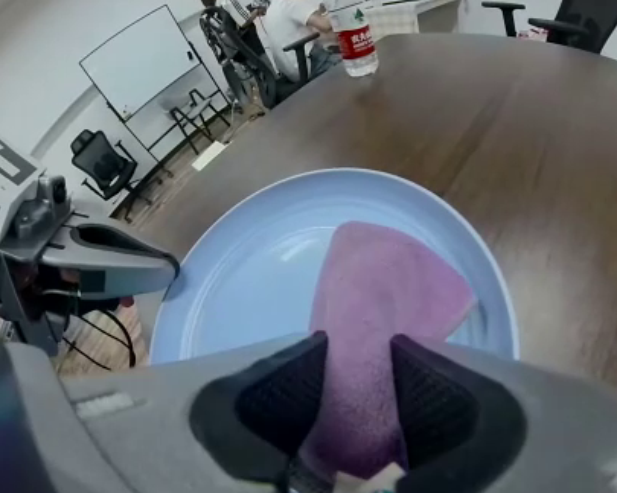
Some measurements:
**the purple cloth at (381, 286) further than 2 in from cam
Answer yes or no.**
Yes

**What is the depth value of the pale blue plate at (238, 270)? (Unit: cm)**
Estimated at 21.4 cm.

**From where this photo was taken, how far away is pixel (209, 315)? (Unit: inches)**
I'd say 7.9 in.

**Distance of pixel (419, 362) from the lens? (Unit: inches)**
About 3.0 in from the camera.

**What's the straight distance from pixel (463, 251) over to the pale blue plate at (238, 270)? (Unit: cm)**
approx 18.4 cm

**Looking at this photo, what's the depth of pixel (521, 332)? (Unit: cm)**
9.8 cm or so.

